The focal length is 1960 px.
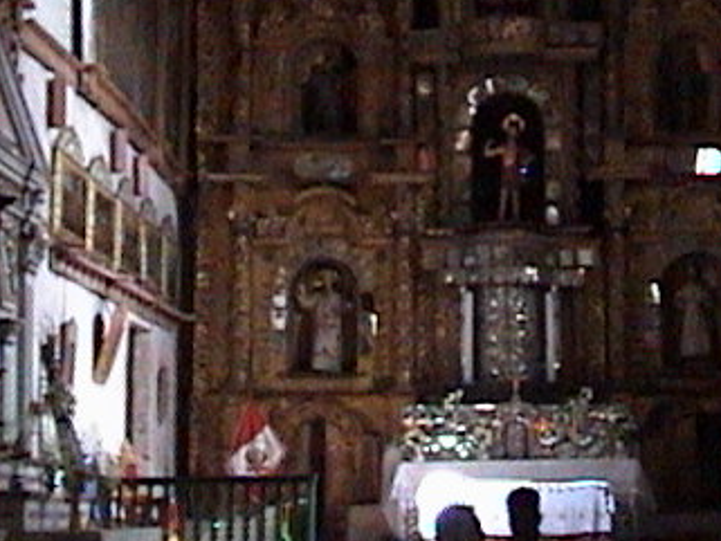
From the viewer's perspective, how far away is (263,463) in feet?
83.1

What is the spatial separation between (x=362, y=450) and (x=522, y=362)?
2481mm

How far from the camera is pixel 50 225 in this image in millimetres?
19476

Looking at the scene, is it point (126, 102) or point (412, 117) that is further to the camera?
point (412, 117)

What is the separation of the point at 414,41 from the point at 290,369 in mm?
4856

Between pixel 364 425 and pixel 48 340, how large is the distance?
26.8 ft

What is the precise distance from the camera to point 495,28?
88.8 ft

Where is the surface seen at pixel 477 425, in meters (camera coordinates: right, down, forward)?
(1.49, 1.98, 25.05)

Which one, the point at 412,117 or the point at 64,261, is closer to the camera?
the point at 64,261

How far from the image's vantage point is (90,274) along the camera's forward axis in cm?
2133

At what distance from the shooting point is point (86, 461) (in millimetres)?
20437

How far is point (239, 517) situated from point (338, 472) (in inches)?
226

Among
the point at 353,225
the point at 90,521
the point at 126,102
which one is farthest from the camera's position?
the point at 353,225

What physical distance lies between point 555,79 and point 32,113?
33.9 feet

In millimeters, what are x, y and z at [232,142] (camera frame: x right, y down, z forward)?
(-1773, -1779, 27475)

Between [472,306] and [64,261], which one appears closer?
[64,261]

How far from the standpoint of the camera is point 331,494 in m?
26.8

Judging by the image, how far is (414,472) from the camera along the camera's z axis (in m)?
23.9

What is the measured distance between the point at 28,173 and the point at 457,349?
9.71 meters

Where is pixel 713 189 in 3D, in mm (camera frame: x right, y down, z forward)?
(4908, -1127, 27120)

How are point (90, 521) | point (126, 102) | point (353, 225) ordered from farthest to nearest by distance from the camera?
point (353, 225), point (126, 102), point (90, 521)

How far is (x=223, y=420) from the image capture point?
88.7ft

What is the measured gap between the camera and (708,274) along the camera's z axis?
2730cm
